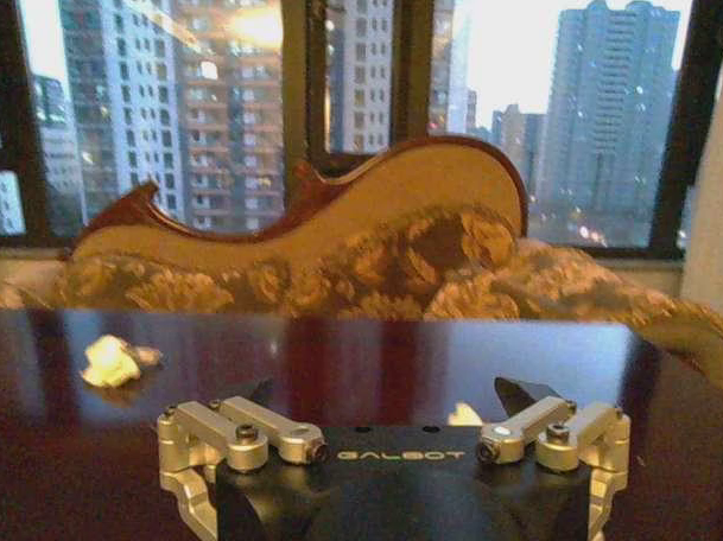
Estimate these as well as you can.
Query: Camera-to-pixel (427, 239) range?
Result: Around 130 cm
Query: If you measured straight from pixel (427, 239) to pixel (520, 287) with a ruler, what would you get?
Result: Around 39 cm
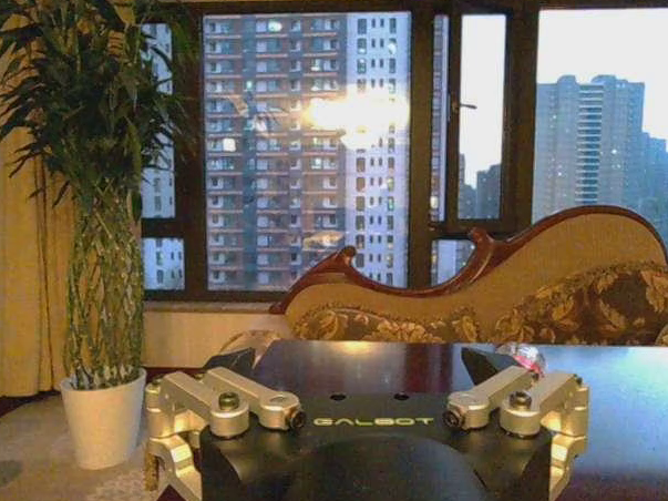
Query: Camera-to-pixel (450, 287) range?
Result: Around 173 cm
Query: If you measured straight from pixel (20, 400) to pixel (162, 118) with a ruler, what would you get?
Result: Around 151 cm
